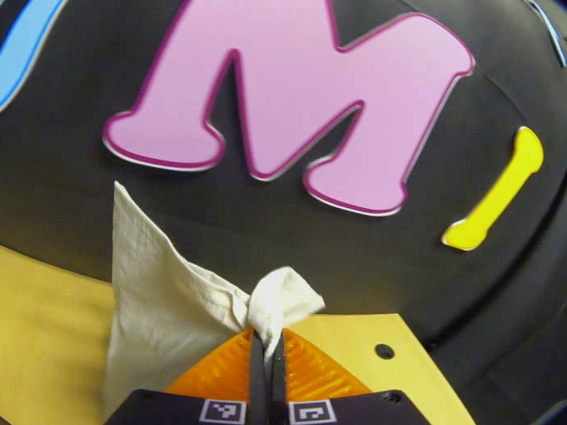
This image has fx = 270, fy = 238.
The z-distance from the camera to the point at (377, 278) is 46 cm.
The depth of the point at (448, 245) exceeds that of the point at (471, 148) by 13 cm.
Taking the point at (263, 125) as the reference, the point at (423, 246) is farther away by 18 cm.
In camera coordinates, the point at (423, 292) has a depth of 55 cm.
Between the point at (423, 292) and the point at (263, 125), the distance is 57 cm.
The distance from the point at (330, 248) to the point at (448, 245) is 25 cm.
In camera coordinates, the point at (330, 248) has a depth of 37 cm.
